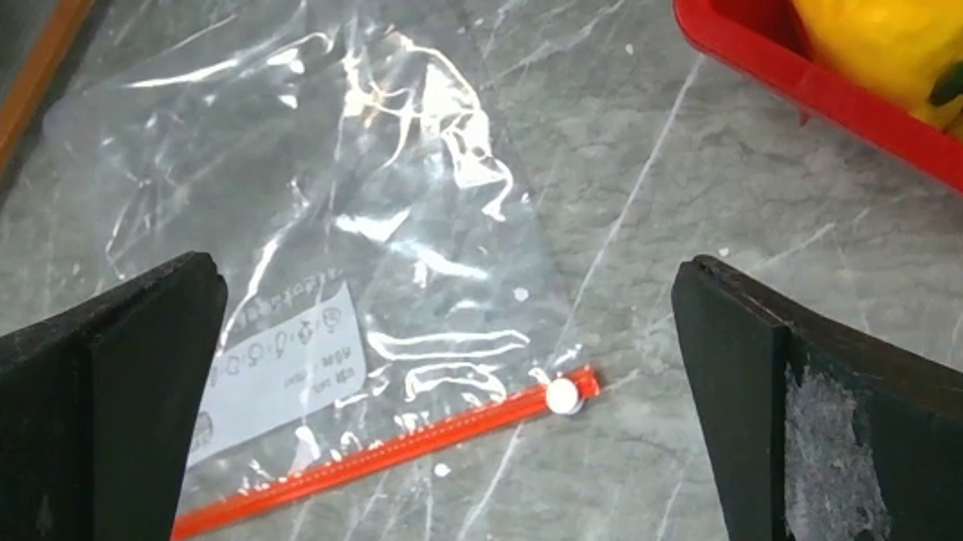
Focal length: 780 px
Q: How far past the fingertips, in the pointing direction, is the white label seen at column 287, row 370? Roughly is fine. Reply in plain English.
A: That'd be 0.11 m.
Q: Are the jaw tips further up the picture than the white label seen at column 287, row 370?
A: Yes.
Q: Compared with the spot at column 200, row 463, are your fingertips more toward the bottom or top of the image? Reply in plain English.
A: The fingertips are closer to the top edge than the spot at column 200, row 463.
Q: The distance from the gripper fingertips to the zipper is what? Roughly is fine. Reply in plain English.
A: The zipper is 0.24 m away.
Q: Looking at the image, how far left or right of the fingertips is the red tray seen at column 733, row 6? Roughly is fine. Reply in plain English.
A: My estimate is 0.11 m right.
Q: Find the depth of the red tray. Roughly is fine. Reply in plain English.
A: About 0.31 m.
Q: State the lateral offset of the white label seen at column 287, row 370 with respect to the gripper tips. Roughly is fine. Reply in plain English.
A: Just about 0.10 m left.
